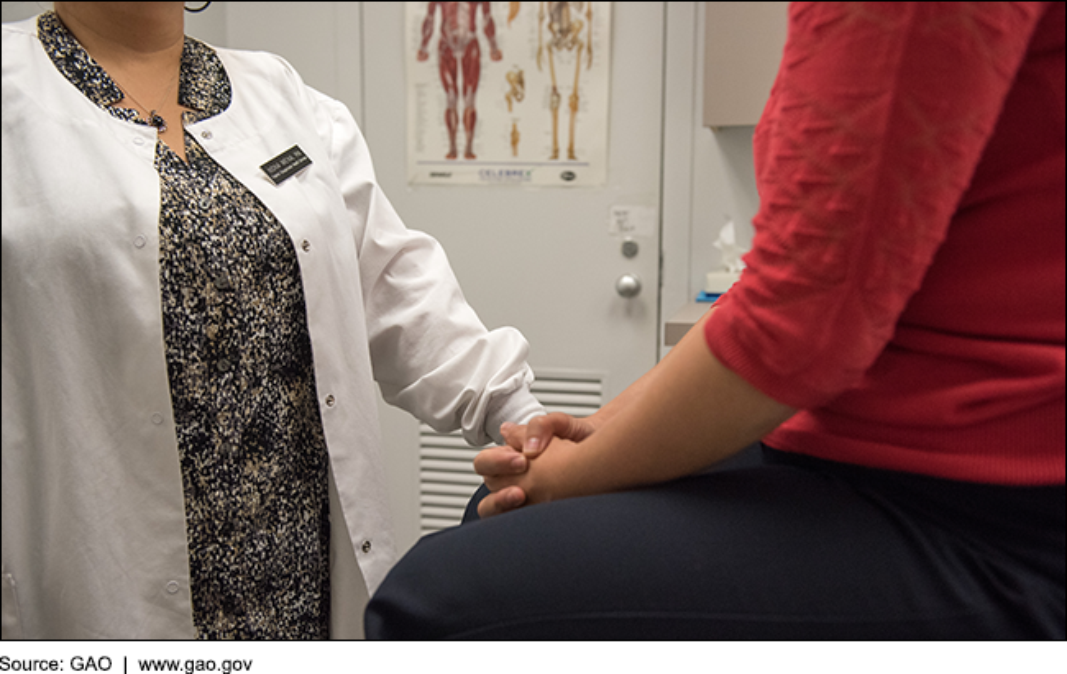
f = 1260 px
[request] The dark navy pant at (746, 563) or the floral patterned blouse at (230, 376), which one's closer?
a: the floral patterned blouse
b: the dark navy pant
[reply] b
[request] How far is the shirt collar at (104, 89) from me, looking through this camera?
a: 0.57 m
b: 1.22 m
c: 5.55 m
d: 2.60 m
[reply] b
